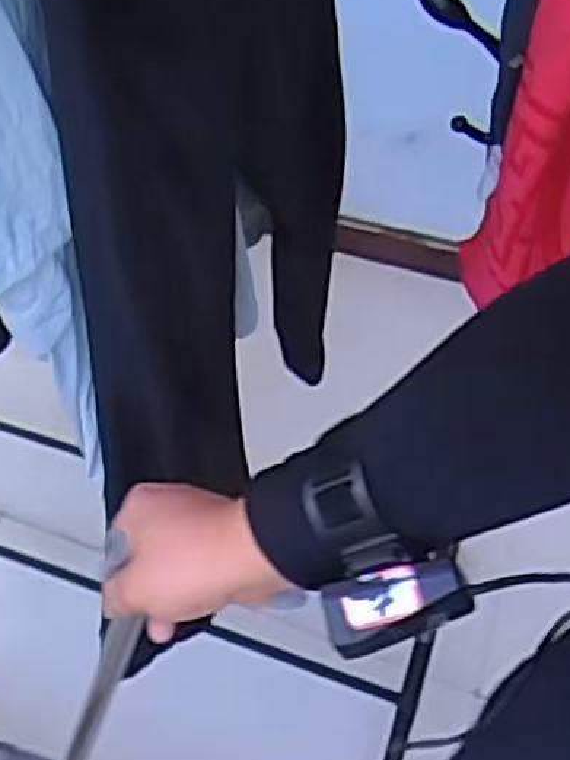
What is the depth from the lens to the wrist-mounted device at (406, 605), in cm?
46.7
